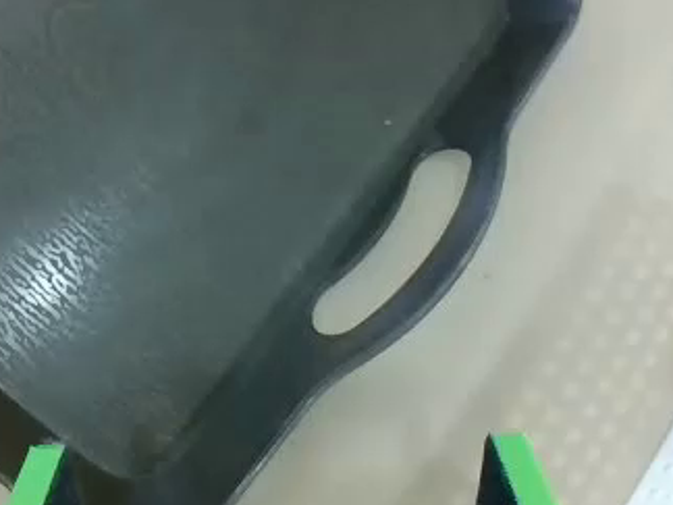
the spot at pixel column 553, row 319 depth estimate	11.5 inches
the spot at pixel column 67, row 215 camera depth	9.7 inches
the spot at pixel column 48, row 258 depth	9.6 inches
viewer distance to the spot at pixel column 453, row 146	10.8 inches
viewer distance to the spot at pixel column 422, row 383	10.9 inches
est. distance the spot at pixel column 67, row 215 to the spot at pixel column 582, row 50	8.8 inches
